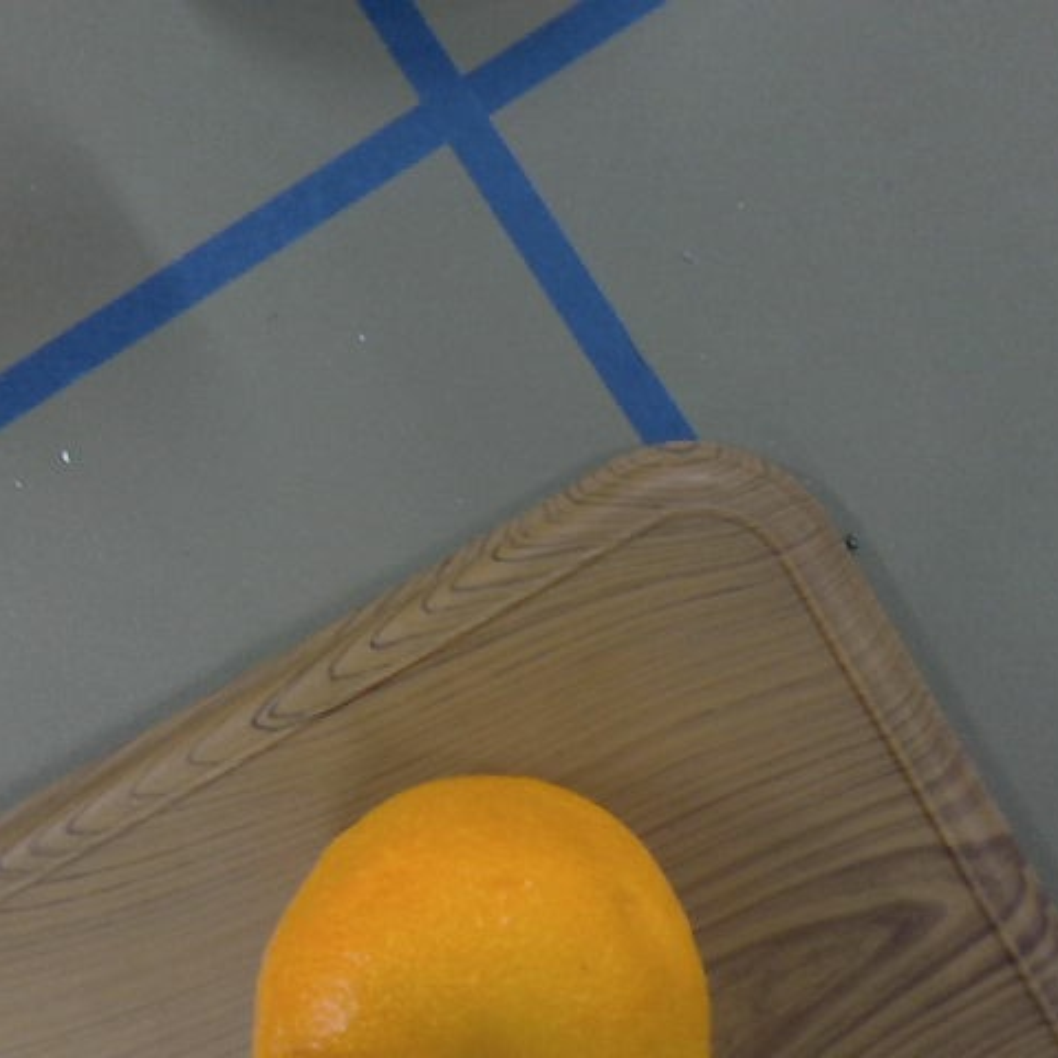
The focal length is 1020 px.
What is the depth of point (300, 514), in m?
0.212
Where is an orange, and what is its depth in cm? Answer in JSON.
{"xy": [483, 929], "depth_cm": 14.8}
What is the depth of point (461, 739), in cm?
19.8
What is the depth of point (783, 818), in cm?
19.6
